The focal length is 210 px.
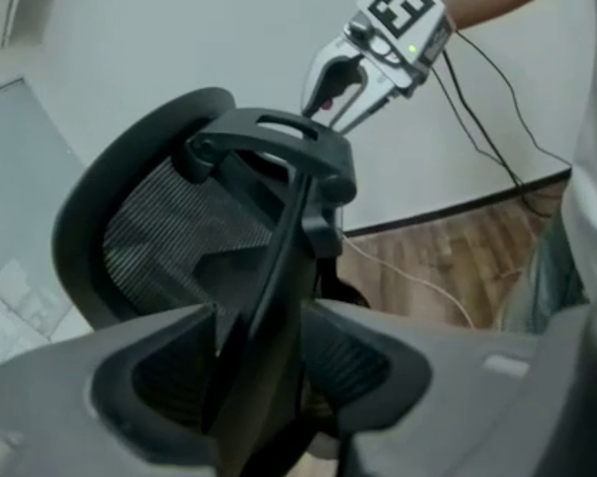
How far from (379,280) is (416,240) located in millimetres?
409

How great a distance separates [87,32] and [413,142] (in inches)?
94.68

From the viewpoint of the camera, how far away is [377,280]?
1530mm

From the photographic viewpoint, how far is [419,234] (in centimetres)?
159.1

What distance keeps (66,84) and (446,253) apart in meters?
3.35

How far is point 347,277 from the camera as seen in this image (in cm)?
165.4

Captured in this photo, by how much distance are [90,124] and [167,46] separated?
1.19 m

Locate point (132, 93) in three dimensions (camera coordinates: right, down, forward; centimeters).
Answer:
(-115.4, -101.8, 101.4)

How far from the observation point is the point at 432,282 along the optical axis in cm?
133.7

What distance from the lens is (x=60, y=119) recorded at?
1065 millimetres

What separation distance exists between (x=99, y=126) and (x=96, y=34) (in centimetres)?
80.0

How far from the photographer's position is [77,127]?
1192 mm

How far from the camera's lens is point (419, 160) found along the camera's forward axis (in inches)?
49.44

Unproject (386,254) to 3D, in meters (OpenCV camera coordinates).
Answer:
(0.653, 0.130, 1.628)

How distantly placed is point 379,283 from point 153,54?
2.13m

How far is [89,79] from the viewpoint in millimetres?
893

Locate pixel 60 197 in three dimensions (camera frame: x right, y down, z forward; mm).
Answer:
(-2080, -274, 1177)

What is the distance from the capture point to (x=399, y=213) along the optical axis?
5.235 ft
